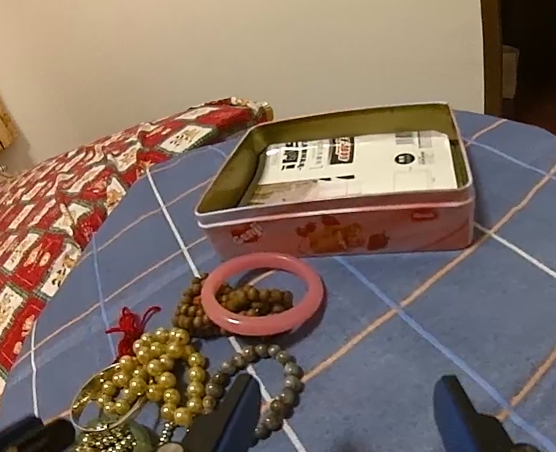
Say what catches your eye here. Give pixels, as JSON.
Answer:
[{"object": "pink bangle", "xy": [262, 301]}]

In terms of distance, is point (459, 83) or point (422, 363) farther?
point (459, 83)

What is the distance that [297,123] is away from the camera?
0.36 m

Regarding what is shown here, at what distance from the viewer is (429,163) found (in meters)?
0.30

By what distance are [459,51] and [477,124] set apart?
3.477ft

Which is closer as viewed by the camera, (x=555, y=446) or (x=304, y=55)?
(x=555, y=446)

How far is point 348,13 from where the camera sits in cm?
119.4

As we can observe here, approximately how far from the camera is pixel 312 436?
0.16m

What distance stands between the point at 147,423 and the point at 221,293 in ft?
0.33

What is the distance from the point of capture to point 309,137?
1.201 feet

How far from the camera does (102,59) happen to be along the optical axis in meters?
1.72

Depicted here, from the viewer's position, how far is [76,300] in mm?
313

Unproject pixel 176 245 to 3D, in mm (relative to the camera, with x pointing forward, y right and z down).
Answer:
(328, -94, 15)

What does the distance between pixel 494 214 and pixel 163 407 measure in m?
0.26

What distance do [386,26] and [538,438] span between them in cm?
138.5

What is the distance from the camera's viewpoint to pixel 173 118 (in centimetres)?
71.2

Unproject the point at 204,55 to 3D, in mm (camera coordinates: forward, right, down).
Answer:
(1536, -364, -795)

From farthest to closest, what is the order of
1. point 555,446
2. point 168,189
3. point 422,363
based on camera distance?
point 168,189 > point 422,363 > point 555,446
